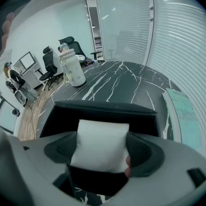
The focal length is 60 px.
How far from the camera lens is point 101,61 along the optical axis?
108.6 cm

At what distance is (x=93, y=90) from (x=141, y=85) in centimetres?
22.0

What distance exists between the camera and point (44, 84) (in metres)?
1.70

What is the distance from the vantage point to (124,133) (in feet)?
0.28

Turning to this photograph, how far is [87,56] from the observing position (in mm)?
1801

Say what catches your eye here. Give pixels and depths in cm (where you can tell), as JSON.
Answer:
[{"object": "black rectangular container", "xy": [101, 107]}, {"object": "black marble table", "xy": [130, 80], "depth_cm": 27.5}, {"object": "folded white tissue", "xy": [100, 136], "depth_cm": 8.7}]

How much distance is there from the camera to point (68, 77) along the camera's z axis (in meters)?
0.23

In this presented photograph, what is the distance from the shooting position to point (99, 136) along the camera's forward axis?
8.7 centimetres

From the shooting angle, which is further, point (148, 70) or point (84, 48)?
point (84, 48)

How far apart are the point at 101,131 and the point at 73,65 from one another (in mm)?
251

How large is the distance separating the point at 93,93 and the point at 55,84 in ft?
7.23

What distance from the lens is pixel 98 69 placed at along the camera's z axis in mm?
375

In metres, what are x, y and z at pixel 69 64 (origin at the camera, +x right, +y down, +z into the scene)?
(-0.126, -0.150, 0.191)

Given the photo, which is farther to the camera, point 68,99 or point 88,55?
point 88,55

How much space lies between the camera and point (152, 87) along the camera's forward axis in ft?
0.77

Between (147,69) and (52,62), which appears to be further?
(52,62)

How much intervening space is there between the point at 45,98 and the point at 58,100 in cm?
187.4

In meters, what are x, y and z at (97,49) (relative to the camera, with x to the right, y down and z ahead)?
(-0.196, -1.990, 1.847)
